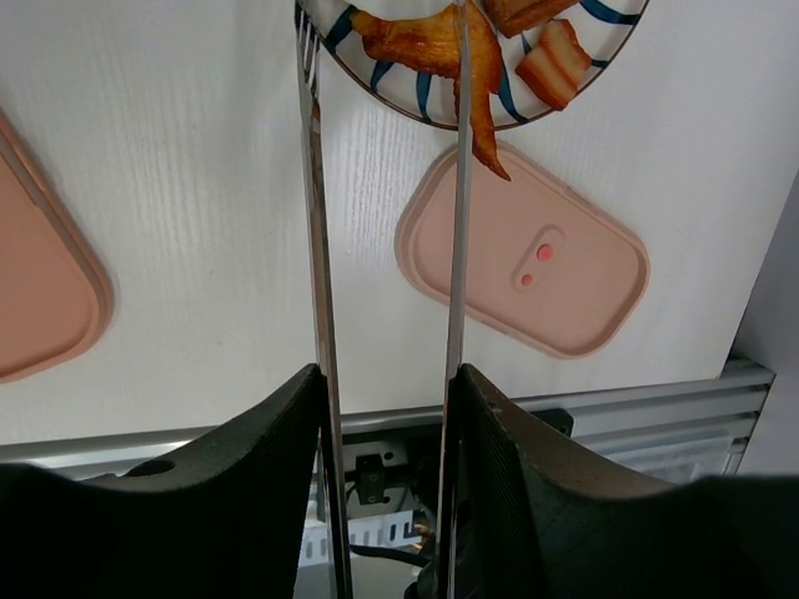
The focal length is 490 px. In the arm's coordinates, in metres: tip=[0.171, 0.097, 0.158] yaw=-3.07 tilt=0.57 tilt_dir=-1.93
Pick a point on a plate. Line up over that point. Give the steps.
Plate: pixel (603, 24)
Going straight down, the gripper lands at: (322, 248)
Gap right in the image: about 0.157 m
Gap up in the image: about 0.123 m
Image right, in the arm's axes = (cos(yaw), sin(yaw)) = (cos(-3.07), sin(-3.07)) = (-0.997, -0.072)
Image up, in the arm's axes = (-sin(yaw), cos(yaw)) = (0.072, -0.997)
Move = gap right * image right + gap up * image up = 0.157 * (-0.997, -0.072) + 0.123 * (0.072, -0.997) = (-0.148, -0.134) m
Target = tip + move = (0.171, 0.097) + (-0.148, -0.134) = (0.023, -0.037) m
Length of the move = sqrt((-0.148)^2 + (-0.134)^2) = 0.200 m
Already lined up (within 0.02 m)? 0.200 >= 0.02, so no
